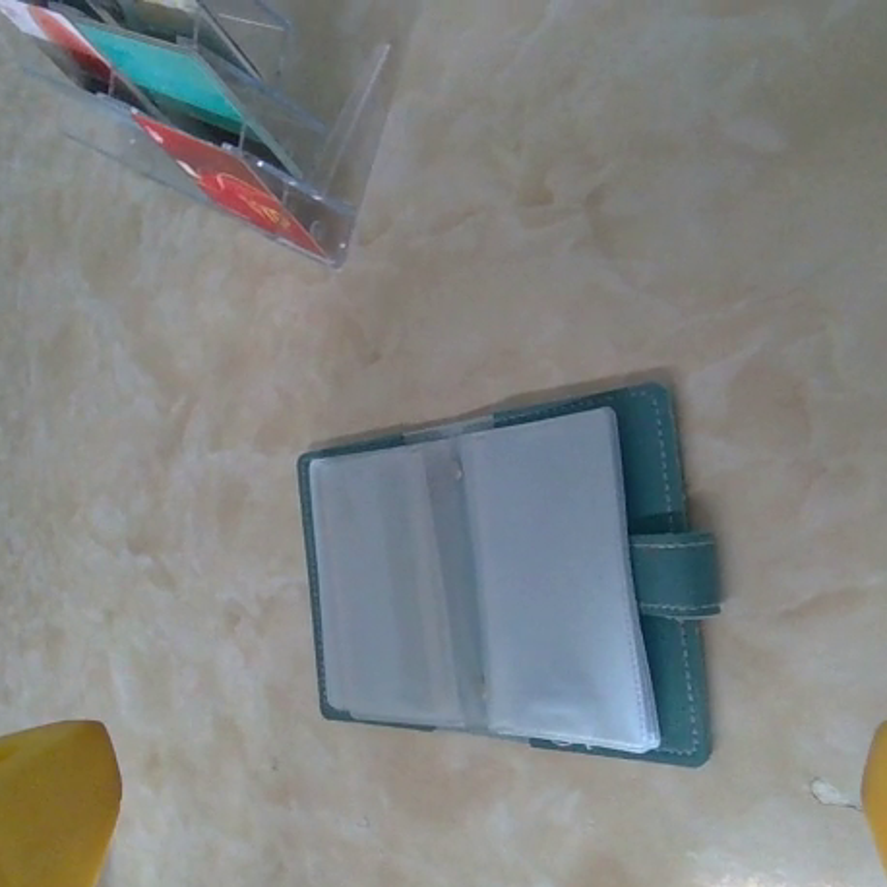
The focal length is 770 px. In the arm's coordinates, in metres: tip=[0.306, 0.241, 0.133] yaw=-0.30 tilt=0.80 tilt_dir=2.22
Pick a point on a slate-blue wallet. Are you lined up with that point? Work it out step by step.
Slate-blue wallet: pixel (508, 574)
Where the gripper would land if it went straight down: (811, 607)
Offset right in the image ~ -0.084 m
Offset up in the image ~ 0.002 m
Image right, in the arm's axes = (cos(yaw), sin(yaw)) = (cos(-0.30), sin(-0.30)) = (0.955, -0.296)
Image up, in the arm's axes = (-sin(yaw), cos(yaw)) = (0.296, 0.955)
Move = offset right * image right + offset up * image up = -0.084 * (0.955, -0.296) + 0.002 * (0.296, 0.955) = (-0.080, 0.027) m
Target = tip + move = (0.306, 0.241) + (-0.080, 0.027) = (0.226, 0.268) m
Distance to move = sqrt((-0.080)**2 + 0.027**2) = 0.084 m
Lined up (within 0.02 m)? 0.084 >= 0.02, so no
